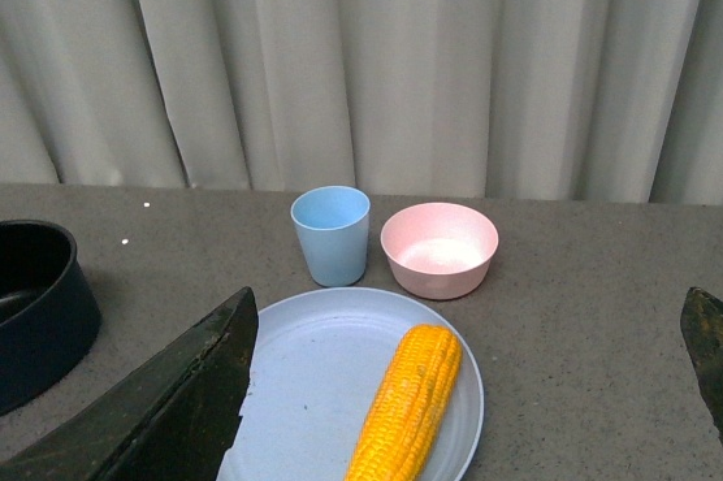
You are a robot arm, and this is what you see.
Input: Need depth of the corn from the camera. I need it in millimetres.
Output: About 353 mm.
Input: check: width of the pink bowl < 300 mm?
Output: Yes.
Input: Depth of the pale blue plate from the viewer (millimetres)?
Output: Approximately 423 mm.
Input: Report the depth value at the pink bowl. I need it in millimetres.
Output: Approximately 581 mm.
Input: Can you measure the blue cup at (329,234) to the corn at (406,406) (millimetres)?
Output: roughly 183 mm
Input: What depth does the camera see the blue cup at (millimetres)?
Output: 484 mm.
